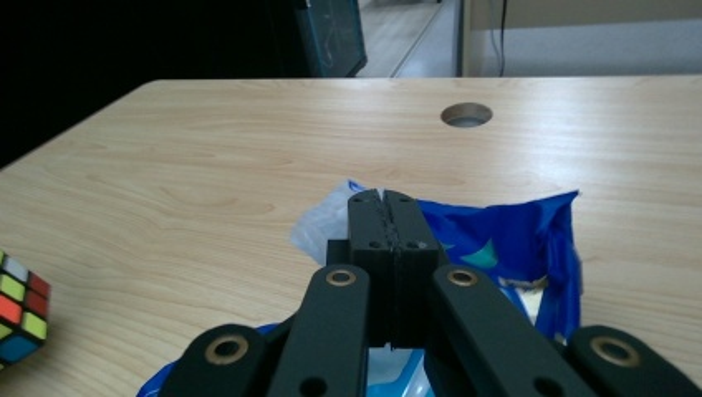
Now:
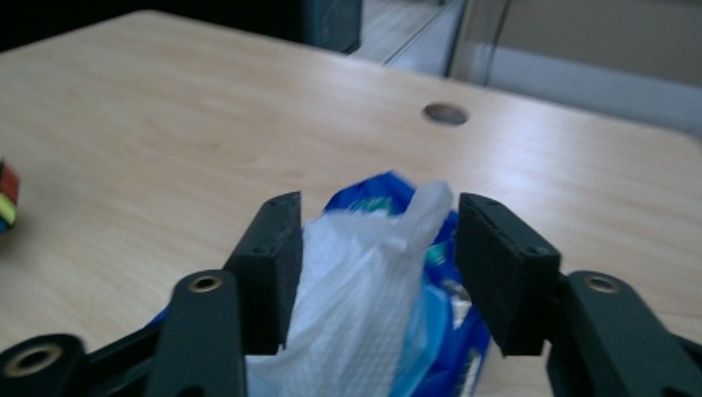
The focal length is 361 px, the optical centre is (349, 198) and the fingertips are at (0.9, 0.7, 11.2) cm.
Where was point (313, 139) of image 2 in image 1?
[329, 173]
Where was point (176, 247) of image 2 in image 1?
[204, 323]
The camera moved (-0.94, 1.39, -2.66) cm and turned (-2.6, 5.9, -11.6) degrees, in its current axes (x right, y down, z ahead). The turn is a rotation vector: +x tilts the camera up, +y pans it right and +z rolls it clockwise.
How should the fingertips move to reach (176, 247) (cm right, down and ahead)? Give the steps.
Same point in image 1: (204, 323)
Lens distortion: small
Without the rotation = (204, 323) rotated by (2.6, -5.9, 11.6) degrees = (139, 274)
Disparity in x = 139 − 176 = -37 px
Pixels from centre = 139 − 349 = -210 px
Depth = (focal length × move right − pixels from centre × move ahead) / disparity = (361 × (-0.94) − (-210) × (-2.66)) / (-37) = (-339.34 − 558.6) / (-37) = -897.94 / (-37) = 24.3 cm
Right of the camera = (x − centre x) × depth / focal length = (176 − 349) × 24.3 / 361 = -11.6 cm
Down from the camera = (y − centre y) × depth / focal length = (247 − 198) × 24.3 / 361 = 3.3 cm
From the fingertips = (right, down, depth) − fingertips = (-11.6, 3.3, 24.3) − (0.9, 0.7, 11.2) = (-12.5, 2.6, 13.1) cm
Is that point where the fingertips would close? no
